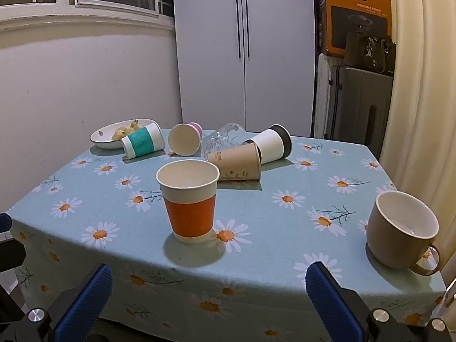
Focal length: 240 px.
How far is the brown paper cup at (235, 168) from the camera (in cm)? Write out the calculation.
True size ≈ 5.7 cm
Opposite edges: (231, 148), (238, 180)
Size in pixels = √((238 - 231)² + (180 - 148)²) = 33 px
Distance = focal length · true size / size in pixels = 240 · 5.7 / 33 = 41.5 cm
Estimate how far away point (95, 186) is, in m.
0.458
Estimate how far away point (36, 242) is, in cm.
37.4
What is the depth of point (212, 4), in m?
1.290
